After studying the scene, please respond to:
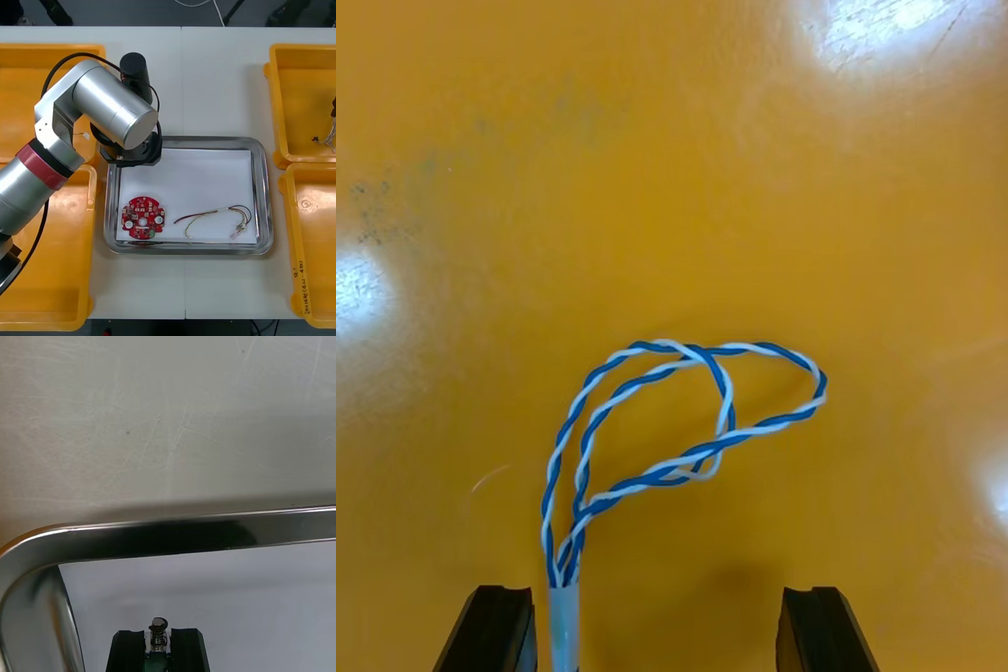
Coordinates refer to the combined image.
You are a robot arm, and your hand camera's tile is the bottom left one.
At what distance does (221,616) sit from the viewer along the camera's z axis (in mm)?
126

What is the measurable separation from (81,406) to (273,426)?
2.81 inches

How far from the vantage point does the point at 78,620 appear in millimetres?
120

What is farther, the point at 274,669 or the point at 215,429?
the point at 274,669

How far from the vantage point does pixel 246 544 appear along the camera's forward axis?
8.4cm

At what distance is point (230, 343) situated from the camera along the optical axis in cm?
9.5

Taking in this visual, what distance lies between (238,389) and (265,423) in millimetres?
16

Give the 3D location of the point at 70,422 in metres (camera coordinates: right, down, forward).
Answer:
(-0.035, -0.029, 0.098)

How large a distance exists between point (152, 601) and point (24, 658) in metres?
0.053

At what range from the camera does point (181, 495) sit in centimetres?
11.0

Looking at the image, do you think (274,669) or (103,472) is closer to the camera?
(103,472)

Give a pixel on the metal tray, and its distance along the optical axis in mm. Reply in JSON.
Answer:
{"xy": [174, 533], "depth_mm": 81}

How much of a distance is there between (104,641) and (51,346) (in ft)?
0.397

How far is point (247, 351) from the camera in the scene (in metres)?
0.096

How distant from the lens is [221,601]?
0.123 m

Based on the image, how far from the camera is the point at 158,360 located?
0.095 metres

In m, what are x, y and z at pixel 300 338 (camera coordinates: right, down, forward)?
(0.046, -0.057, 0.096)
